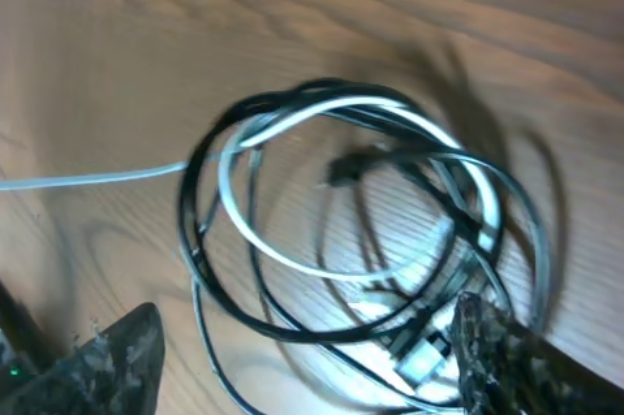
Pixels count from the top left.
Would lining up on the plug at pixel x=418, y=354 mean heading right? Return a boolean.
true
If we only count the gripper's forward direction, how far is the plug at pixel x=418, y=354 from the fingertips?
0.081 m.
